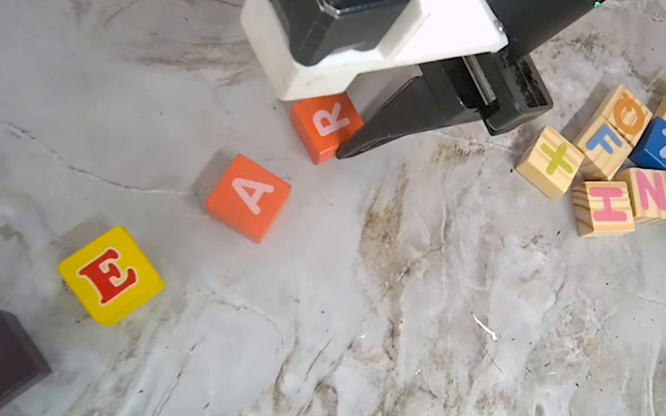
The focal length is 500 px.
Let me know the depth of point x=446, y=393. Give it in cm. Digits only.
25.1
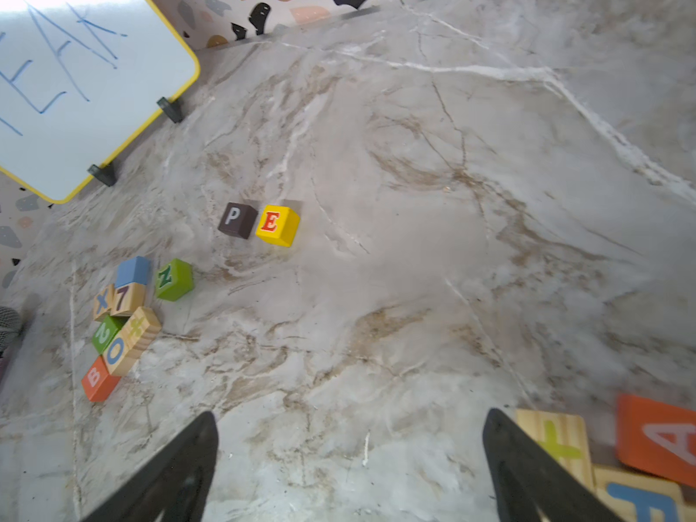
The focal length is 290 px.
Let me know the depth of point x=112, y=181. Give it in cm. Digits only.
42.9
